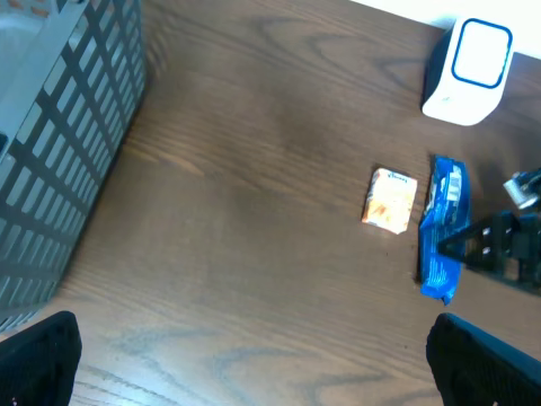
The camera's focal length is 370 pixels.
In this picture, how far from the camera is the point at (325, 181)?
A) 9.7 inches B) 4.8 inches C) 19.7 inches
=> C)
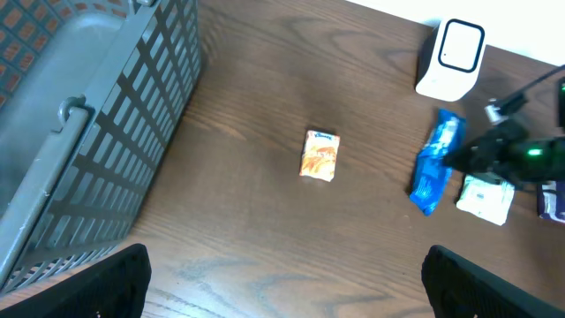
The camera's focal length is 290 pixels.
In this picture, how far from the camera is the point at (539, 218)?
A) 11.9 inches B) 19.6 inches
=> B)
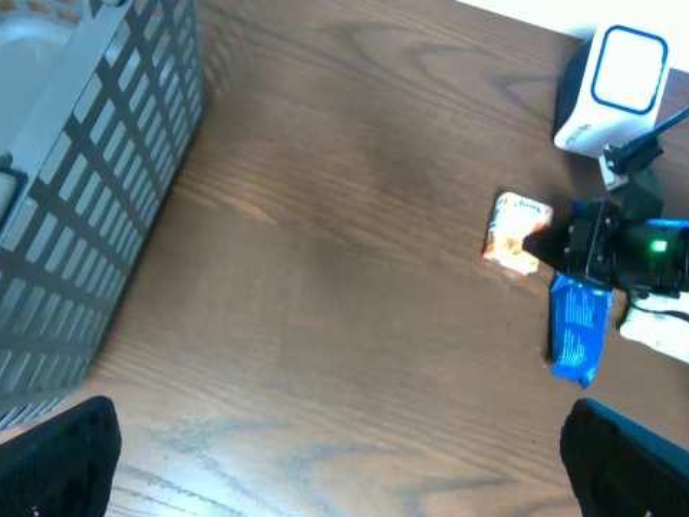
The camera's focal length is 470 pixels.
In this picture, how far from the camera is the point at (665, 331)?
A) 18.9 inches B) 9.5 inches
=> A)
